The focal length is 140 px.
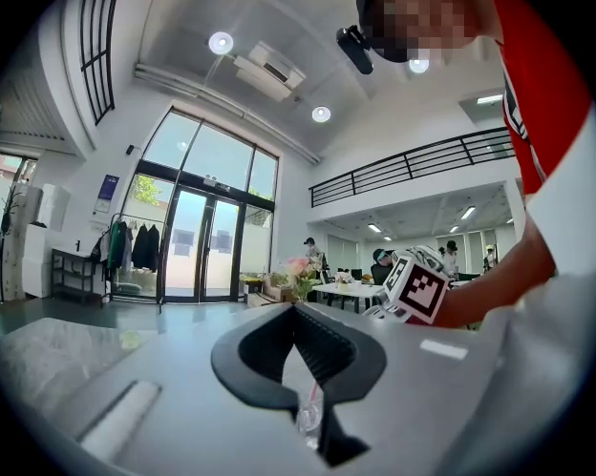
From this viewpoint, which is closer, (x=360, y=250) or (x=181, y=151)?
(x=181, y=151)

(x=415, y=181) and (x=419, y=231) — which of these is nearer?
(x=415, y=181)

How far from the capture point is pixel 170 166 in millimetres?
2181

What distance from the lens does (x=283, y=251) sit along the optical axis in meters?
3.88

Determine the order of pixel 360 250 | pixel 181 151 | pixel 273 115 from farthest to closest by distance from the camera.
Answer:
pixel 360 250
pixel 273 115
pixel 181 151

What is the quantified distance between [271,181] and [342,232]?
3.76 metres

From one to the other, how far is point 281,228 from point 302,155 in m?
2.79

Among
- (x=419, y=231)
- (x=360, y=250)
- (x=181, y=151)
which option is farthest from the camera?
(x=360, y=250)

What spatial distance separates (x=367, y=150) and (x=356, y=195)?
4.675 feet

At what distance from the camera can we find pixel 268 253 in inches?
152.06

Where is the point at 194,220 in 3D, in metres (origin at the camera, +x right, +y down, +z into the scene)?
(-2.152, -0.347, 2.596)

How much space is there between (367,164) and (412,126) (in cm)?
168.3

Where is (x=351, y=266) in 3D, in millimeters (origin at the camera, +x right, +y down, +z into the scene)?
(2612, 1423, 6833)

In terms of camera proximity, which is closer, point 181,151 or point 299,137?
point 181,151

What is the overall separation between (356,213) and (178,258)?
4342mm

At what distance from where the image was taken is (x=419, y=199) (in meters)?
2.64

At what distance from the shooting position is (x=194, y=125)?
8.171 ft

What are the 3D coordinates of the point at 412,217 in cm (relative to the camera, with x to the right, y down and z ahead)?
(366.1, -65.1, 391.3)

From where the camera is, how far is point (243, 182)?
3491 millimetres

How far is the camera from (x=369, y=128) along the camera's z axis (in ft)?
11.39

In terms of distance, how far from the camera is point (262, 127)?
3.34m

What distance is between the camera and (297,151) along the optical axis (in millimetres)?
4353

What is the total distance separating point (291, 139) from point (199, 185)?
9.919ft
